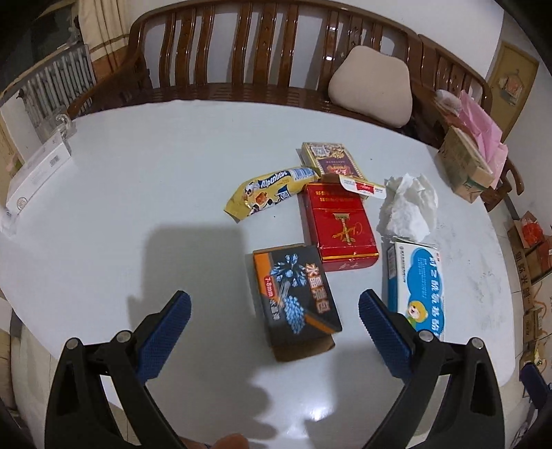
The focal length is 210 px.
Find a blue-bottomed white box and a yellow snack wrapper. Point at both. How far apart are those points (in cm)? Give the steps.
Blue-bottomed white box: pixel (414, 292), depth ≈ 15.3 cm
Yellow snack wrapper: pixel (257, 193), depth ≈ 19.9 cm
Difference across the image ≈ 16.7 cm
Depth difference = 19.9 - 15.3 = 4.6 cm
Straight-line distance = √(difference across the image² + depth difference²) = √(16.7² + 4.6²) = 17.3 cm
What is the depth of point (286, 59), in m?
0.814
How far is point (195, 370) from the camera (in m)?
0.131
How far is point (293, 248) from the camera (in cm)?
16.3
